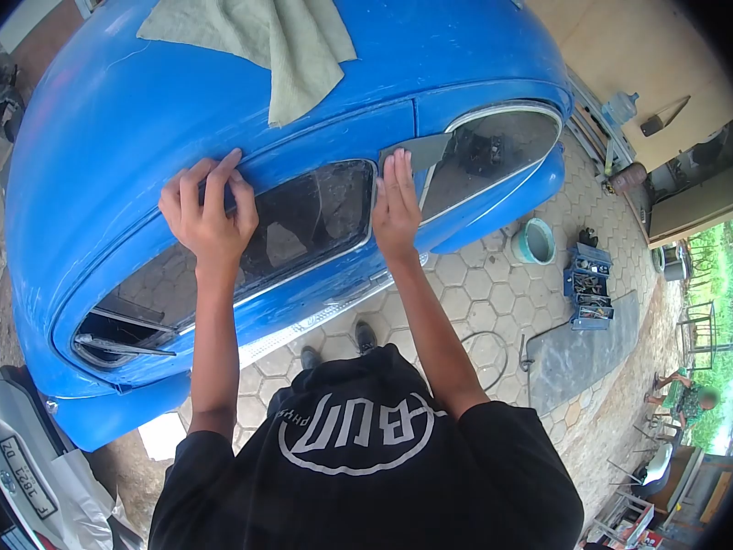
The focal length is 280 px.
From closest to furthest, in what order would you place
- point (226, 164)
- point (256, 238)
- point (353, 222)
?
point (226, 164), point (256, 238), point (353, 222)

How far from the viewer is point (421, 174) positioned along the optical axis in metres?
0.415

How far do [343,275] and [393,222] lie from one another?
0.318 meters

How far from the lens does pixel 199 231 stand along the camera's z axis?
0.725 feet

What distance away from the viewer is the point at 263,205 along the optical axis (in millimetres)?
356

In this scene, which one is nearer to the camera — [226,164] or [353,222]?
[226,164]

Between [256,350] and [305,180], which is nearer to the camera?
[305,180]

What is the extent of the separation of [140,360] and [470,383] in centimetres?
75.0

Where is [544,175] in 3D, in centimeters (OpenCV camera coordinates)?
(79.8, -44.5, 101.5)

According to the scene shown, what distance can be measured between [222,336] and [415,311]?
279mm

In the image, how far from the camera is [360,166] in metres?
0.382

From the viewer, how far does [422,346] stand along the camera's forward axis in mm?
416

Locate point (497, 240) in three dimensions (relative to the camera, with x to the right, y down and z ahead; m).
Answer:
(0.871, -0.233, 1.711)

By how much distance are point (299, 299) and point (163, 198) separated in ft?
1.542

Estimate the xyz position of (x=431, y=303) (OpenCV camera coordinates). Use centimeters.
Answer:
(9.9, 4.2, 42.1)

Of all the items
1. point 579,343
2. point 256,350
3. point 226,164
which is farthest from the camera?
point 579,343

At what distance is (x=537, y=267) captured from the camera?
171.9 cm

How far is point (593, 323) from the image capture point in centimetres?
163.8

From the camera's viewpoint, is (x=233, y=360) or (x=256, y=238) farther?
(x=256, y=238)

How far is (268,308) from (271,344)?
67.5 centimetres

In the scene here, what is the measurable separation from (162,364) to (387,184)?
719 mm

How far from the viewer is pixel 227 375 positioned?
32.7 centimetres

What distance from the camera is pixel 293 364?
1.399m
